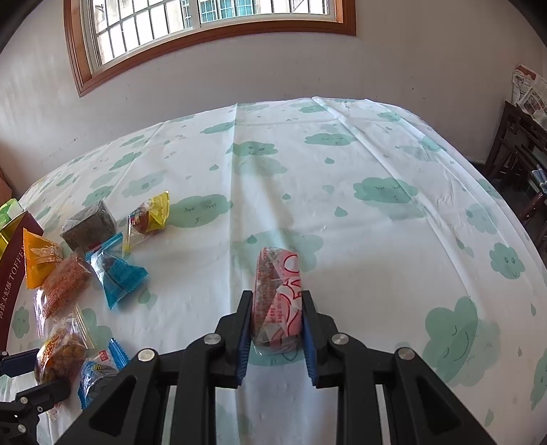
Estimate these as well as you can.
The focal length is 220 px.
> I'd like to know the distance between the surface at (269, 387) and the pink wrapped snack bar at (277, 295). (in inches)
2.1 inches
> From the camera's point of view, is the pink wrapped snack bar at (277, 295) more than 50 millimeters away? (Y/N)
Y
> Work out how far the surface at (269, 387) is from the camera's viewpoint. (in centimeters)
9.2 centimeters
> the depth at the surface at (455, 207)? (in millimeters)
175 millimeters
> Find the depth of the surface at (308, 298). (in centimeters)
10.4 centimeters
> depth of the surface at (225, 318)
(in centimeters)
8.8 centimeters
